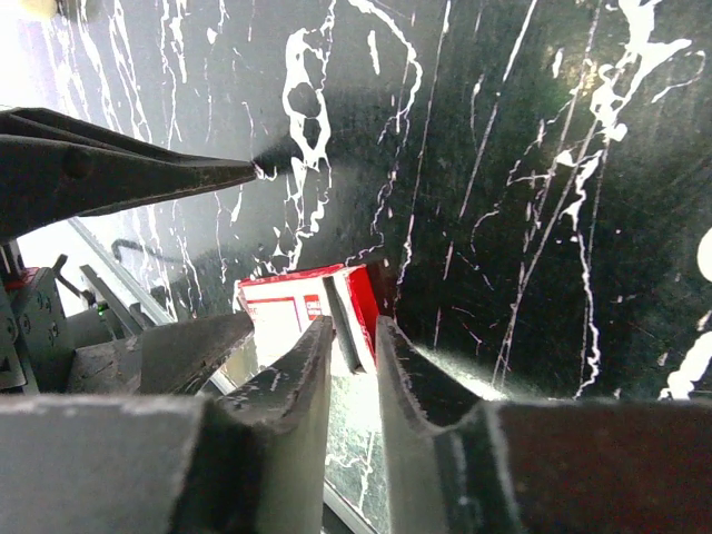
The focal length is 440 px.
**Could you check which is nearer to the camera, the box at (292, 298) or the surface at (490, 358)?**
surface at (490, 358)

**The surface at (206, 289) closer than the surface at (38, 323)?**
nope

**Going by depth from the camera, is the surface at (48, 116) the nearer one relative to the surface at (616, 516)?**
nope

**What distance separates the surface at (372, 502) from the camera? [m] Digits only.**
0.199

